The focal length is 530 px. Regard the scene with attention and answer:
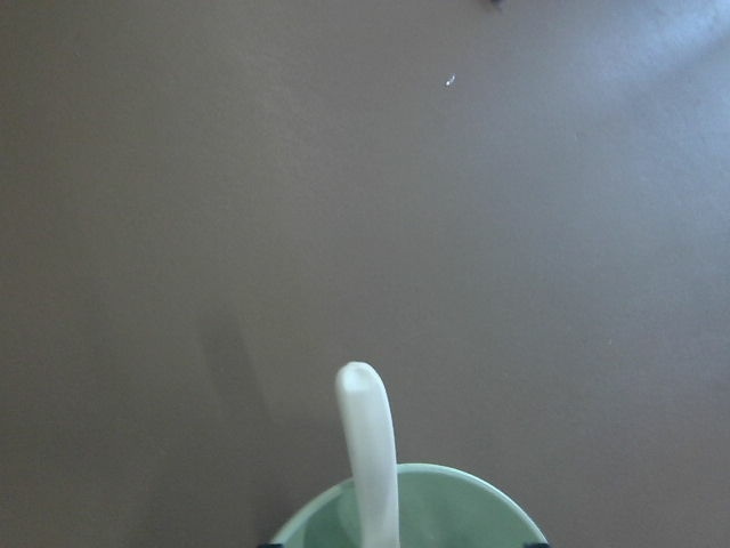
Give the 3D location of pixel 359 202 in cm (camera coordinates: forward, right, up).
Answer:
(30.1, -0.3, 4.2)

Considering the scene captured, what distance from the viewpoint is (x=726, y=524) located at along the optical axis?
0.32 meters

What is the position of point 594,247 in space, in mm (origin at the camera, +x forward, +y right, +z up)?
(352, 152, 20)

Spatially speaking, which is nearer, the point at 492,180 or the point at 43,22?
the point at 43,22

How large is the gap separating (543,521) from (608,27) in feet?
1.23

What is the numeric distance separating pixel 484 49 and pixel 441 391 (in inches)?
9.60

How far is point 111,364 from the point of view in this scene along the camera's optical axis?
0.24 metres

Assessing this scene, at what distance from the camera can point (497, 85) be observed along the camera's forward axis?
1.213 feet

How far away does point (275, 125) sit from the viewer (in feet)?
0.98

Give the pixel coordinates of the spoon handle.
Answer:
(367, 451)

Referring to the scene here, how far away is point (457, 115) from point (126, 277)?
226mm

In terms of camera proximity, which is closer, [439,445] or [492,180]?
[439,445]

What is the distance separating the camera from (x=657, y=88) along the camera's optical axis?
1.394ft

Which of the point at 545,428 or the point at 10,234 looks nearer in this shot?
the point at 10,234

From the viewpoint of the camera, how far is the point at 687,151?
0.41 meters

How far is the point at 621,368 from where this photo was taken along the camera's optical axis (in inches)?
12.89

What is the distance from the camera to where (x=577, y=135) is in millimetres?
380

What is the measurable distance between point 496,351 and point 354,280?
9.2 centimetres
